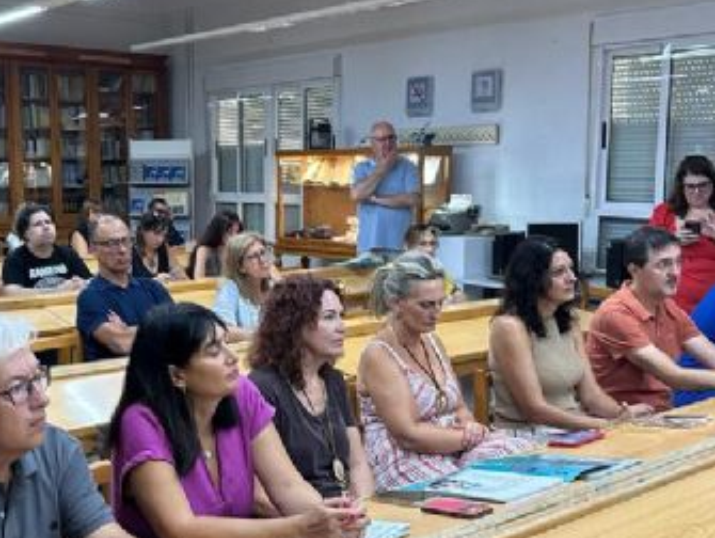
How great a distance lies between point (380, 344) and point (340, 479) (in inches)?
17.6

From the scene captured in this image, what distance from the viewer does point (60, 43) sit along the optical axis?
9850mm

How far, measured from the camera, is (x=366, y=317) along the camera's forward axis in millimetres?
4498

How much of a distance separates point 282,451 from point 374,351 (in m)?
0.69

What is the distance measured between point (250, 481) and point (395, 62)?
22.2ft

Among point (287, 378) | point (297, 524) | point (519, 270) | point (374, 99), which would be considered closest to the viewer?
point (297, 524)

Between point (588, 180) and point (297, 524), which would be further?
point (588, 180)

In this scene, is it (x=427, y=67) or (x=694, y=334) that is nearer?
(x=694, y=334)

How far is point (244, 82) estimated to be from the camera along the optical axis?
9.79m

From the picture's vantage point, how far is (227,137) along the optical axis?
10.2 metres

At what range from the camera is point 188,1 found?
406 inches

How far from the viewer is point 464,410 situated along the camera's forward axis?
2921 millimetres

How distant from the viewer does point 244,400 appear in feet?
6.94

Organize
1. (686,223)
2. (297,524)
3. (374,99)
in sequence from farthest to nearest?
(374,99)
(686,223)
(297,524)

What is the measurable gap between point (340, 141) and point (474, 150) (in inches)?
57.1

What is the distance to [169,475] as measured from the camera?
1.81 meters

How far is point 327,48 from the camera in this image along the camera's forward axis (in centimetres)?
896

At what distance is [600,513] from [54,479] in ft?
3.32

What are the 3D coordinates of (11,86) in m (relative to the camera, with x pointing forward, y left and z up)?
(9.18, 3.46, 1.83)

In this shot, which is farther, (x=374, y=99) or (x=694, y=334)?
(x=374, y=99)

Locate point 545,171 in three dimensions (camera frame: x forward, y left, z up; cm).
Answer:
(747, -141, 74)

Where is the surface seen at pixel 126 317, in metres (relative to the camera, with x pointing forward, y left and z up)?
(3.76, 0.93, -0.20)

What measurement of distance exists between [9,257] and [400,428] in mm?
3498
